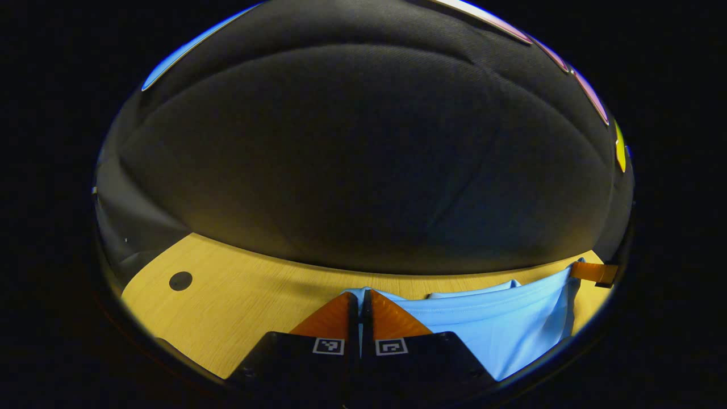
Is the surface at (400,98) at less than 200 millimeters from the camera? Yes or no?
Yes
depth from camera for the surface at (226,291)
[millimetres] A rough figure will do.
169 millimeters
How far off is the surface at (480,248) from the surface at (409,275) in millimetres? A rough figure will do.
105 millimeters
